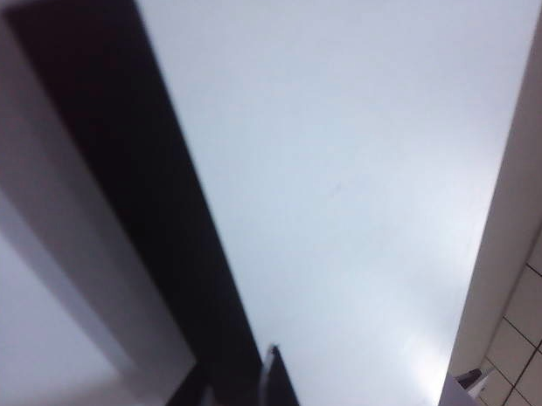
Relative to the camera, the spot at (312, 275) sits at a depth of 14.9cm.
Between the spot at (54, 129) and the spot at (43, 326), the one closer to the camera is the spot at (54, 129).
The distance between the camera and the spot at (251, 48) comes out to 10.0cm.
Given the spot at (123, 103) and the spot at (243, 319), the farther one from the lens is the spot at (243, 319).
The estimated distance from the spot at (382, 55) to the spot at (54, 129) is 9.2cm.
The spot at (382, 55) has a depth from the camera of 11.7cm.
